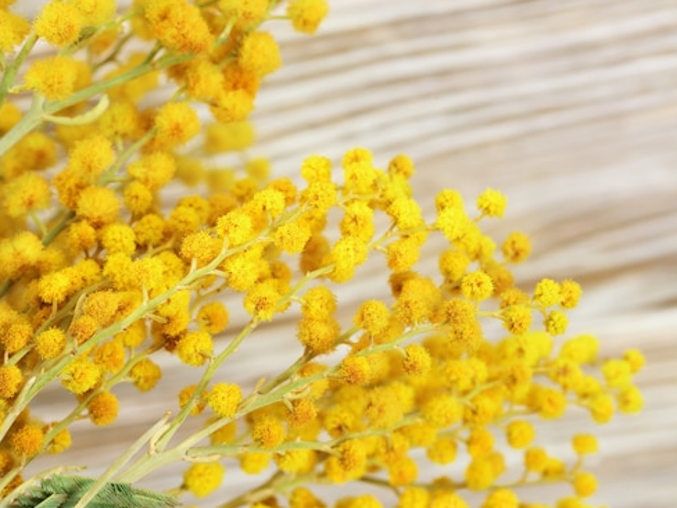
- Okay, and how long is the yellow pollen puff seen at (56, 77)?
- 1.1 cm
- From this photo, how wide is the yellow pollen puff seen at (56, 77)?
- 0.7 cm
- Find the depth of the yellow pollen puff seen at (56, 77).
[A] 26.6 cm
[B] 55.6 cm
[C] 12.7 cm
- [A] 26.6 cm
